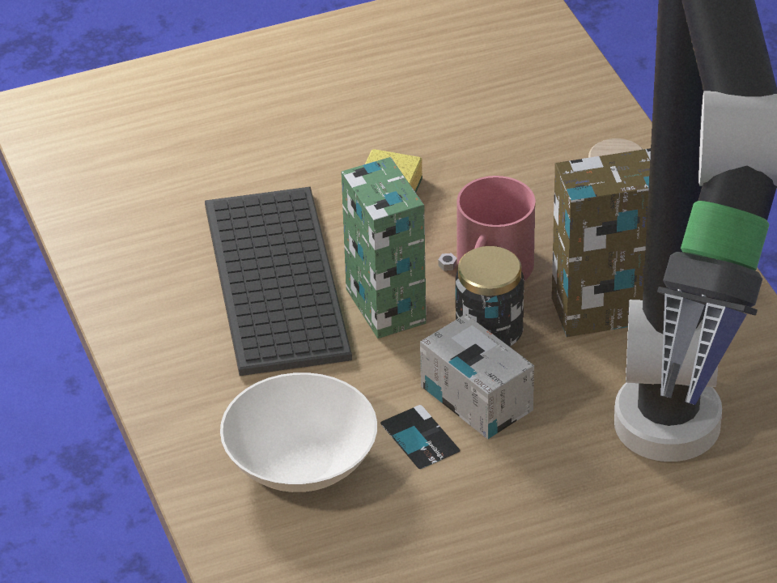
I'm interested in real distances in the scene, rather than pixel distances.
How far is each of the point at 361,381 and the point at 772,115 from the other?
0.728 metres

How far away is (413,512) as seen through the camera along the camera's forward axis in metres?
3.048

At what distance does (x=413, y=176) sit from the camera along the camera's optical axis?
341.4 cm

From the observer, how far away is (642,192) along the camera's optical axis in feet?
10.239

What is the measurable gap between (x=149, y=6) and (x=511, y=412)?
1919 mm

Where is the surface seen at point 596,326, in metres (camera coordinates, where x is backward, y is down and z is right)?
(-3.244, 0.040, 0.238)

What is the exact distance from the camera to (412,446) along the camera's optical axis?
312.0 cm

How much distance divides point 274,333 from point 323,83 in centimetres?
48.4

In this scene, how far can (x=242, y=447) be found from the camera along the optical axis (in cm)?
309.8

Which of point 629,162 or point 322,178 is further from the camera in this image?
point 322,178

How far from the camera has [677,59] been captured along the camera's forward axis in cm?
283.8

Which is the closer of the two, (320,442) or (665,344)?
(665,344)

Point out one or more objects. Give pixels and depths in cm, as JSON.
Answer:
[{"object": "mug", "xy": [497, 218], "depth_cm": 335.1}, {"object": "jar", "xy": [491, 291], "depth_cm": 316.7}]

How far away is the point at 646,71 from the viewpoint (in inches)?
184.89

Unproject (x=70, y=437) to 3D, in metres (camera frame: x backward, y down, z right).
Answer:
(-4.089, 0.212, -0.461)

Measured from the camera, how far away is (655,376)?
9.932 ft

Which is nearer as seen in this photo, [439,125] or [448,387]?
[448,387]

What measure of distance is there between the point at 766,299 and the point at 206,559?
0.746m
